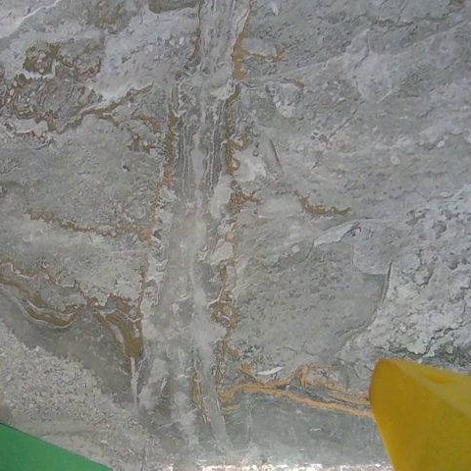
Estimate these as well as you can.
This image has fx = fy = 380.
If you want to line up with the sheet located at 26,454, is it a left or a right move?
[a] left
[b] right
[a]

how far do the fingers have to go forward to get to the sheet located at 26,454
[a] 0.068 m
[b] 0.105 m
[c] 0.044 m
[a]

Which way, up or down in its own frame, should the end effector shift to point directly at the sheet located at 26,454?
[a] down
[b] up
[a]

